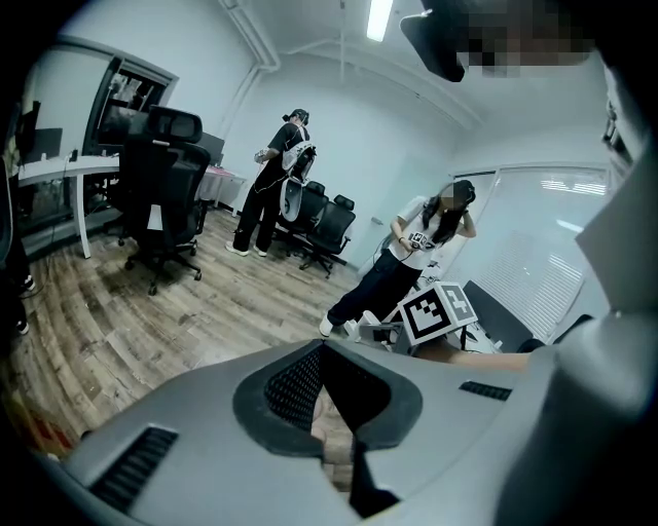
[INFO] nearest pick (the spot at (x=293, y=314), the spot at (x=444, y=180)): The spot at (x=293, y=314).
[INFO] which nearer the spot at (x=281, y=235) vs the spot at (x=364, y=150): The spot at (x=364, y=150).
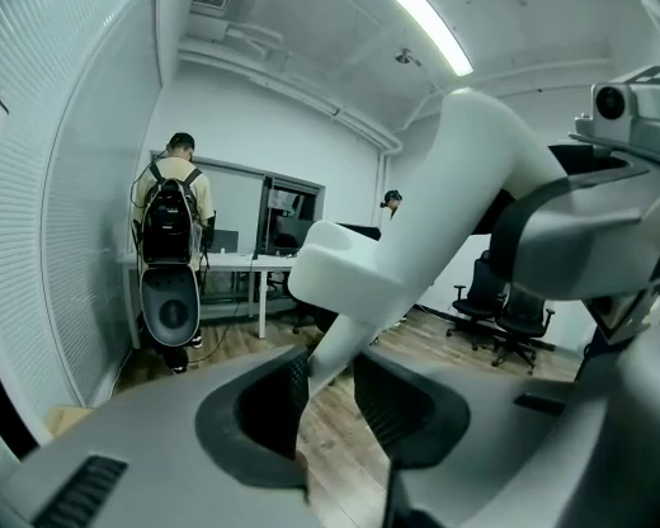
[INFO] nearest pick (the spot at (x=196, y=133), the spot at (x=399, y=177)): The spot at (x=196, y=133).
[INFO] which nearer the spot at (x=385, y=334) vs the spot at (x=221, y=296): The spot at (x=385, y=334).
